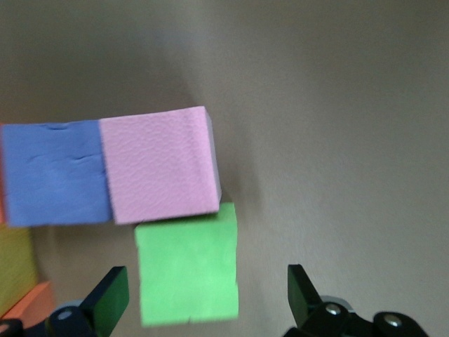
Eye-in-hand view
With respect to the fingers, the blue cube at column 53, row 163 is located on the left.
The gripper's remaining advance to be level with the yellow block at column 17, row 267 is 24 millimetres.
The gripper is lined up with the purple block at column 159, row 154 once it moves 27 millimetres to the left and 69 millimetres up.
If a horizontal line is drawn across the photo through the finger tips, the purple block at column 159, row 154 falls above it.
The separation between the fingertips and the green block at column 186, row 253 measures 20 millimetres.
